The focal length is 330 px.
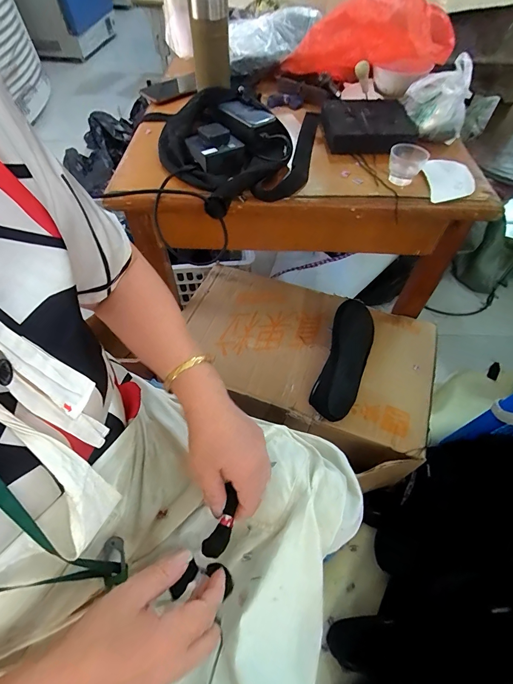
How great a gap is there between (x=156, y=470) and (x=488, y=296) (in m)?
1.19

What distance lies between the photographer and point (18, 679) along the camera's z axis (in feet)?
0.74

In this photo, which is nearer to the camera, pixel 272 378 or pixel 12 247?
pixel 12 247

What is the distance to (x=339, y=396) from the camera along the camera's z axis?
1.973 feet

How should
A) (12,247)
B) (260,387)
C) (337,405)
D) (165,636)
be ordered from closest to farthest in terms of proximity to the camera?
(12,247)
(165,636)
(337,405)
(260,387)

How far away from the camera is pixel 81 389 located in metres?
0.24

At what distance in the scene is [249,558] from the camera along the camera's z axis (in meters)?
0.37

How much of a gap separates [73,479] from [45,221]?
0.17m

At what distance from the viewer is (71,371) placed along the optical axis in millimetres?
227

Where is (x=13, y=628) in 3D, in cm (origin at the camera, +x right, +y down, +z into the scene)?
(-20.8, 24.5, 28.4)

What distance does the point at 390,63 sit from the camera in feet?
2.15

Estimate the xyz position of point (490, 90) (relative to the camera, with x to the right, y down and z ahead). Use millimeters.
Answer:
(680, -731, 963)

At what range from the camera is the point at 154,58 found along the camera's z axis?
2215mm

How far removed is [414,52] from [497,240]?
829mm

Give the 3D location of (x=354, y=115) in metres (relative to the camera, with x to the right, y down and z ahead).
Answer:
(0.172, -0.398, 0.582)

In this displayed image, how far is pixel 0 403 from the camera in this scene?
19.2 cm

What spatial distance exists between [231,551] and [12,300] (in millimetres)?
339

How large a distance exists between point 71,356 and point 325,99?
667 mm

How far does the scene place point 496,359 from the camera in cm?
102.7

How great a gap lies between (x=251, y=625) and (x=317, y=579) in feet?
0.27

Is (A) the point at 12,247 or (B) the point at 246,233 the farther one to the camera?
(B) the point at 246,233

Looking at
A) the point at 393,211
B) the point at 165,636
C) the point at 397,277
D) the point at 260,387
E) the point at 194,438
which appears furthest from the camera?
the point at 397,277

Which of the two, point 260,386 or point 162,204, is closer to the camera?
point 162,204
